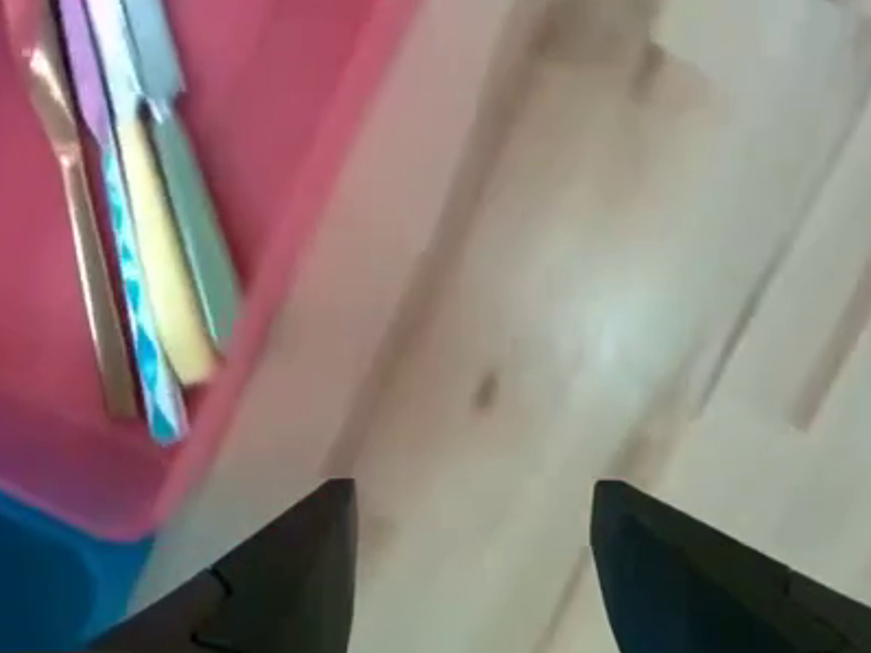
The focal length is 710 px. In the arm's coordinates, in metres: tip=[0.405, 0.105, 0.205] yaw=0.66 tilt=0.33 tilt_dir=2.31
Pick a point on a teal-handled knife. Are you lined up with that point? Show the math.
Teal-handled knife: pixel (156, 51)
Where the gripper would land: (450, 421)
Error right in the picture ≈ -0.117 m
Error up in the picture ≈ 0.151 m
Picture right, in the arm's axes = (cos(yaw), sin(yaw)) = (cos(0.66), sin(0.66)) = (0.790, 0.613)
Picture up, in the arm's axes = (-sin(yaw), cos(yaw)) = (-0.613, 0.790)
Move = error right × picture right + error up × picture up = -0.117 × (0.790, 0.613) + 0.151 × (-0.613, 0.790) = (-0.185, 0.048) m
Goal = tip + move = (0.405, 0.105) + (-0.185, 0.048) = (0.220, 0.153) m
Distance to move = √((-0.185)² + 0.048²) = 0.191 m
Lined up (within 0.02 m)? 0.191 ≥ 0.02, so no
